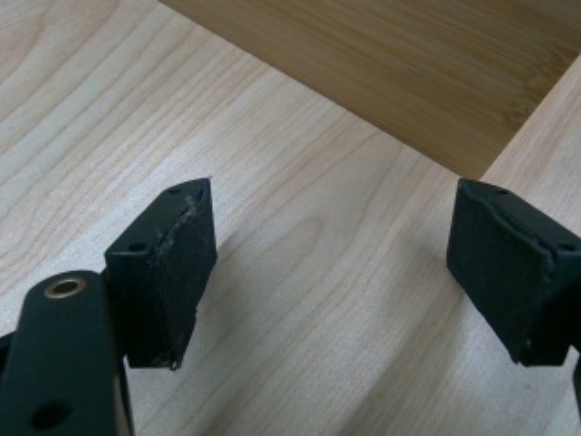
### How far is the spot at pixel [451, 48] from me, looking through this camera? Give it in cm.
approximately 8.8cm

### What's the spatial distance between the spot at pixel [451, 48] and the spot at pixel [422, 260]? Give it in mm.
approximately 53mm

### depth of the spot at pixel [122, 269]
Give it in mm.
approximately 65mm

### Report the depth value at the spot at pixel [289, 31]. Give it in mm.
approximately 117mm

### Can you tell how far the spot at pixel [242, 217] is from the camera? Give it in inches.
approximately 4.3in

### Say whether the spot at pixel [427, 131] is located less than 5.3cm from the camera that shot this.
no

